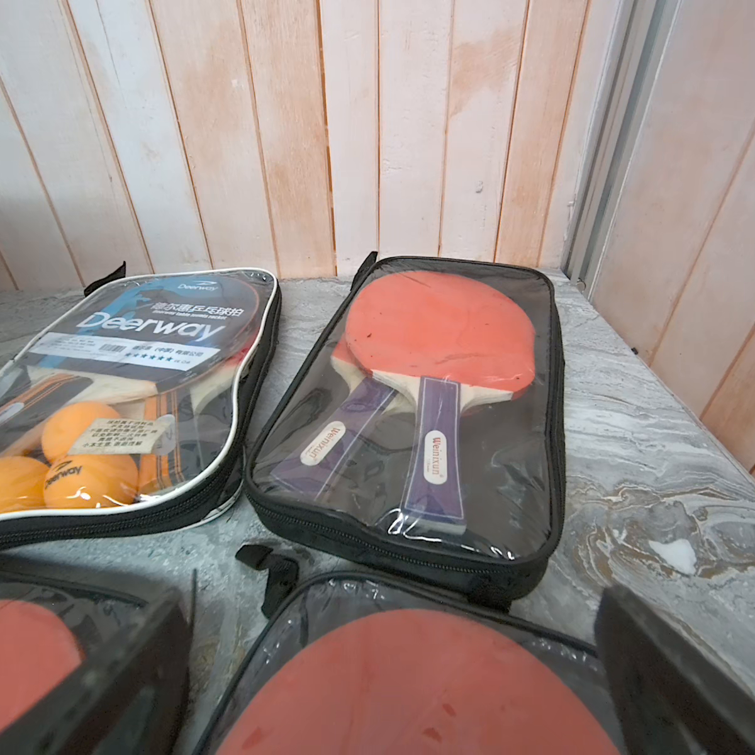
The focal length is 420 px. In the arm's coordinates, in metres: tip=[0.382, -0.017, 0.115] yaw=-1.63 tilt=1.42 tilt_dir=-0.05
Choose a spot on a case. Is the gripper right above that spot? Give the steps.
Case: at (428, 494)
Going straight down, the gripper lands at: (408, 742)
Error right in the image ≈ 0.010 m
Error up in the image ≈ 0.094 m
Image right, in the arm's axes = (cos(yaw), sin(yaw)) = (cos(-1.63), sin(-1.63)) = (-0.059, -0.998)
Image up, in the arm's axes = (-sin(yaw), cos(yaw)) = (0.998, -0.059)
Move = error right × image right + error up × image up = 0.010 × (-0.059, -0.998) + 0.094 × (0.998, -0.059) = (0.093, -0.016) m
New position = tip + move = (0.382, -0.017) + (0.093, -0.016) = (0.475, -0.033) m
Distance to move = √(0.093² + (-0.016)²) = 0.094 m
Lined up (within 0.02 m)? 0.094 ≥ 0.02, so no
